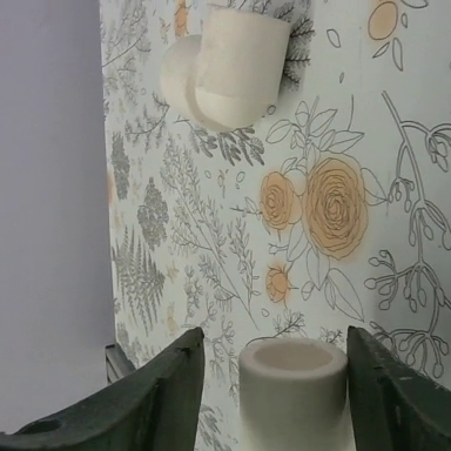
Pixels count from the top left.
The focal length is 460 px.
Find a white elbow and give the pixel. (294, 401)
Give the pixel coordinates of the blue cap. not in the image
